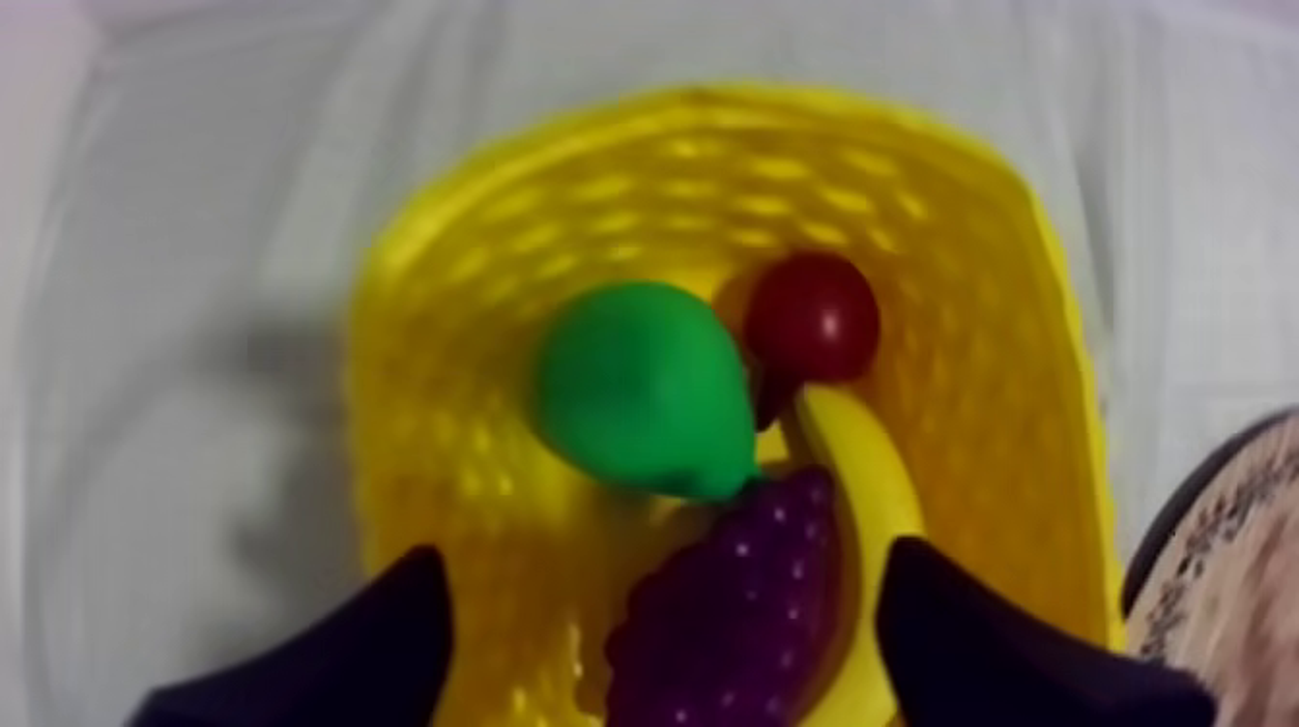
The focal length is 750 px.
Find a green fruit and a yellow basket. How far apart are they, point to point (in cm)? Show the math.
Green fruit: pixel (642, 414), depth: about 23.2 cm
Yellow basket: pixel (669, 188), depth: about 23.2 cm
Difference in the image plane: about 7.2 cm
Depth difference = 23.2 - 23.2 = 0.0 cm
Total distance = sqrt(difference in the image plane^2 + depth difference^2) = sqrt(7.2^2 + 0.0^2) = 7.2 cm
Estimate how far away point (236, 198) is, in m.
0.32
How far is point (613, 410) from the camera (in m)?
0.23
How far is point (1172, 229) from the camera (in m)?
0.31
